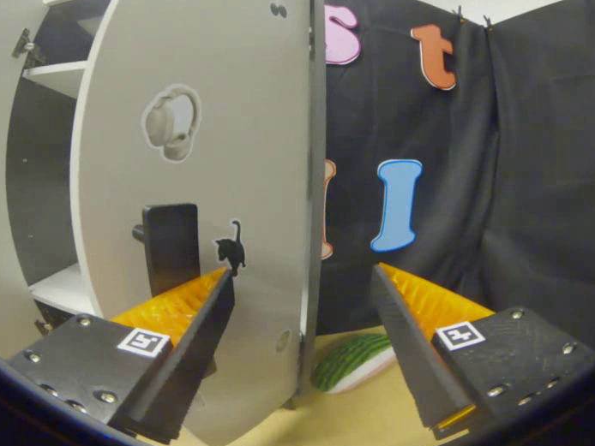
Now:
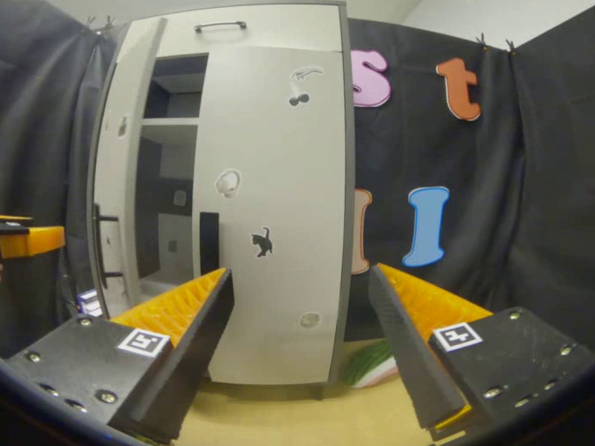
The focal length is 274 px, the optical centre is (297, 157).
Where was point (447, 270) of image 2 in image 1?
[418, 256]
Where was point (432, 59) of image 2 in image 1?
[406, 22]
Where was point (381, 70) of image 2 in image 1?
[351, 27]
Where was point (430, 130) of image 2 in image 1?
[402, 97]
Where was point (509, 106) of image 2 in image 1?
[485, 81]
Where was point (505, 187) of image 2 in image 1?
[480, 165]
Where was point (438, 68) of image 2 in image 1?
[413, 32]
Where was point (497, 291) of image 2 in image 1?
[469, 280]
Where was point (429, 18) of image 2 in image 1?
out of view
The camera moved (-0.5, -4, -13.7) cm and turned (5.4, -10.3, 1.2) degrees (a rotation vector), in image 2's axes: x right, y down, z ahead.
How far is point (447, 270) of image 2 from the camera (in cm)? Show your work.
Match in image 1: (418, 256)
Lens distortion: too large to triangulate
Estimated depth ≈ 80.3 cm
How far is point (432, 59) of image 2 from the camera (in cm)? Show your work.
Match in image 1: (406, 22)
Lens distortion: too large to triangulate
Estimated depth ≈ 89.0 cm
